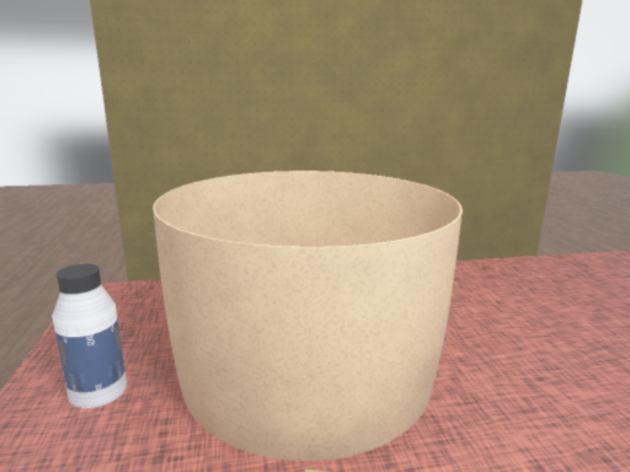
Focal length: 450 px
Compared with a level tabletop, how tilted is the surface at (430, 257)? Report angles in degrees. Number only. 90
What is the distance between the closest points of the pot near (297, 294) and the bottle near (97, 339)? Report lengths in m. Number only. 0.04
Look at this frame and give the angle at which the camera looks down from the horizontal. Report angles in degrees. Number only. 19
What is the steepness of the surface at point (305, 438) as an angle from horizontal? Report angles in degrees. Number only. 84
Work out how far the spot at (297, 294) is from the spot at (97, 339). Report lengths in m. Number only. 0.19
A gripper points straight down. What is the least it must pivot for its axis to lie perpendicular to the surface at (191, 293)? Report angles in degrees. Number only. 89
